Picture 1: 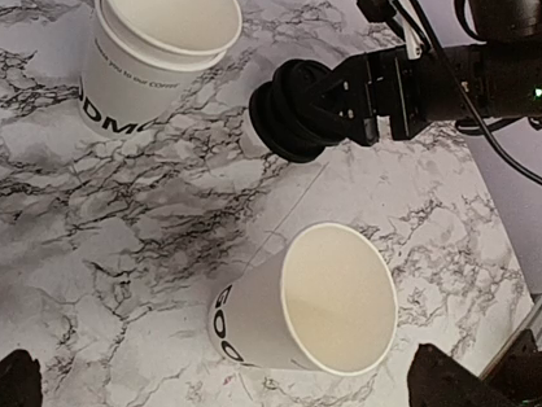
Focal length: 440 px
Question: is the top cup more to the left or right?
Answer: Left

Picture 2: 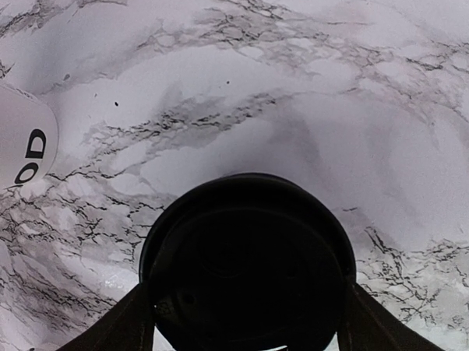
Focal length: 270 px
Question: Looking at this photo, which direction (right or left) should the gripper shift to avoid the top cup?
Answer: Right

